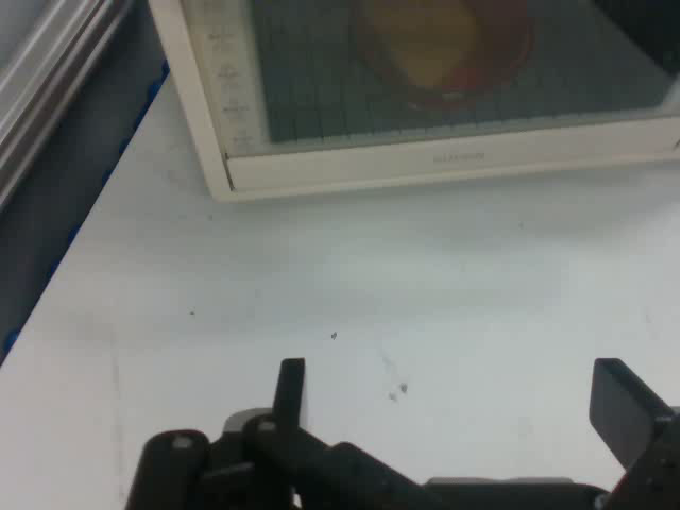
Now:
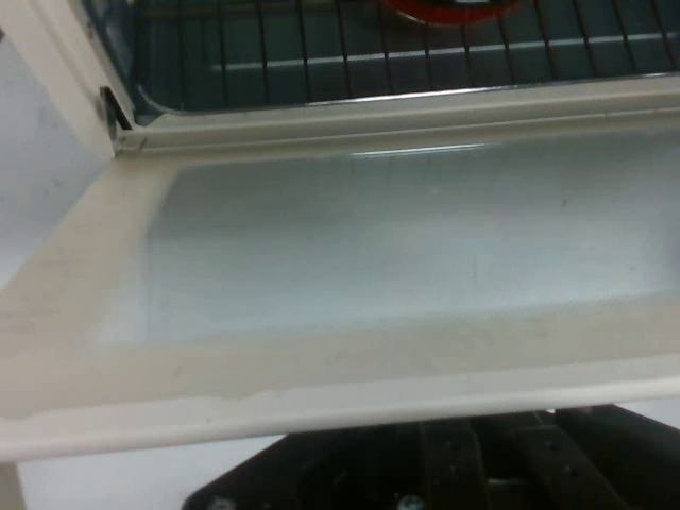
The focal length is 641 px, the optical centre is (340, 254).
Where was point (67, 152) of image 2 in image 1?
[189, 194]
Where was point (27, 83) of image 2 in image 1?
[160, 151]
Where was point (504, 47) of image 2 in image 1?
[476, 122]
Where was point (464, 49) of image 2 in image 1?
[450, 124]
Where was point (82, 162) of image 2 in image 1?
[200, 200]
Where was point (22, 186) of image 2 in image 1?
[161, 215]
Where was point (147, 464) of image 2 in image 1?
[253, 383]
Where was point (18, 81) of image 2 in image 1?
[154, 150]
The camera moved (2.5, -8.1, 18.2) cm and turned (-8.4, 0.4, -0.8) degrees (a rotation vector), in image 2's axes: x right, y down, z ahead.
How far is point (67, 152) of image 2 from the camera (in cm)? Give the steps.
Match in image 1: (189, 194)
Lens distortion: small
With the camera's turn undone = (189, 194) rotated by (8.4, -0.4, 0.8) degrees = (182, 95)
Shift in x = 182 - 67 = 115 px
Pixels from centre = 182 - 340 = -158 px
Depth = (focal length · move right - pixels from centre · move ahead) / shift = (641 · 2.5 - (-158) · 18.2) / 115 = (1602.5 - (-2875.6)) / 115 = 4478.1 / 115 = 38.9 cm
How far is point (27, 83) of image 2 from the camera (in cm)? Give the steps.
Match in image 1: (160, 151)
Lens distortion: small
With the camera's turn undone = (160, 151) rotated by (8.4, -0.4, 0.8) degrees = (151, 49)
Shift in x = 151 - 27 = 124 px
Pixels from centre = 151 - 340 = -189 px
Depth = (focal length · move right - pixels from centre · move ahead) / shift = (641 · 2.5 - (-189) · 18.2) / 124 = (1602.5 - (-3439.8)) / 124 = 5042.3 / 124 = 40.7 cm
